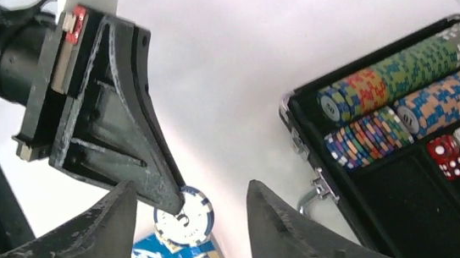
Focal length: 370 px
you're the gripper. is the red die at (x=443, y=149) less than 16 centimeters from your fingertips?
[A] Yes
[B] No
[B]

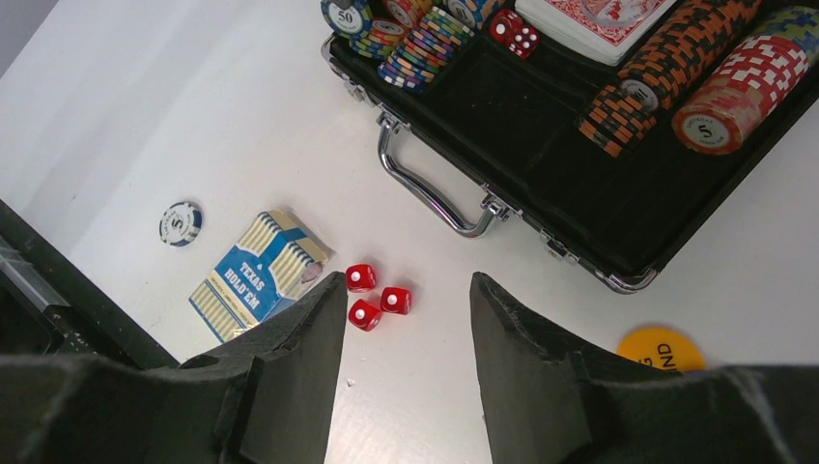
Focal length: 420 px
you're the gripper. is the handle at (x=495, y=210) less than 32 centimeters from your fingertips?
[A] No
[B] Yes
[B]

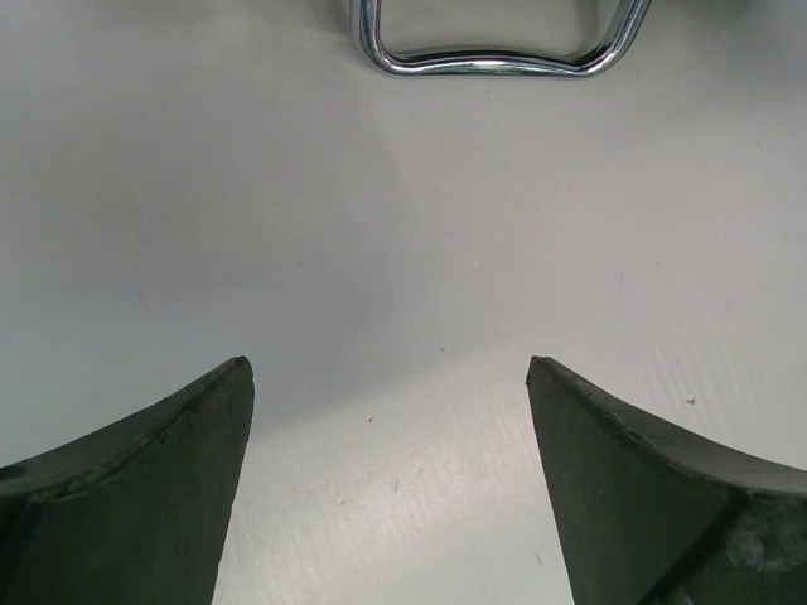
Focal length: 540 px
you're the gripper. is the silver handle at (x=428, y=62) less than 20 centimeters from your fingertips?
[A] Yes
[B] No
[A]

